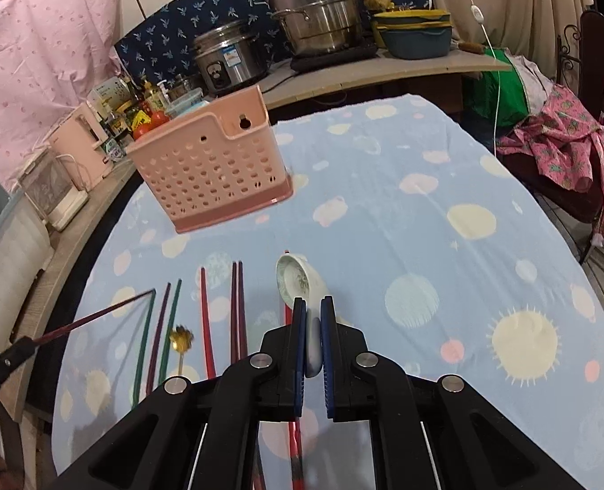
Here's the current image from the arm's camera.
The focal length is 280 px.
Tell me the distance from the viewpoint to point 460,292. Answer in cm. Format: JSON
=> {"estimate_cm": 20.3}
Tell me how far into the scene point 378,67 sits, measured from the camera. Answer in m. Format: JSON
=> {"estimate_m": 0.610}
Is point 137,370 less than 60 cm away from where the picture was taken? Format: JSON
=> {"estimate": true}
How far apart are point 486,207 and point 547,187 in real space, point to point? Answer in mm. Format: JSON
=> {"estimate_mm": 642}
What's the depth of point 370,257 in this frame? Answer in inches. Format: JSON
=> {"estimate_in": 10.1}
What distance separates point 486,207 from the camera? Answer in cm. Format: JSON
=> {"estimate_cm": 24.8}
